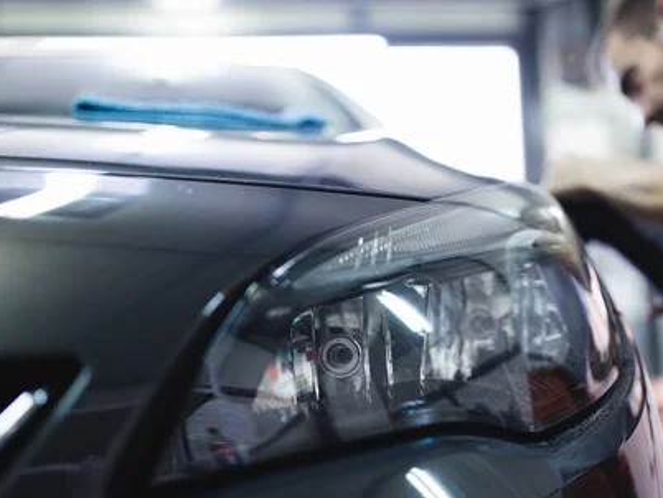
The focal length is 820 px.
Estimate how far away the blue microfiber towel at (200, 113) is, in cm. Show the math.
Edge pixels: (72, 108), (327, 123)
True span ≈ 33.6 cm
Apparent span = √((327 − 72)² + (123 − 108)²) = 255 px
Depth = focal length × true span ÷ apparent span = 820 × 33.6 ÷ 255 = 108.0 cm
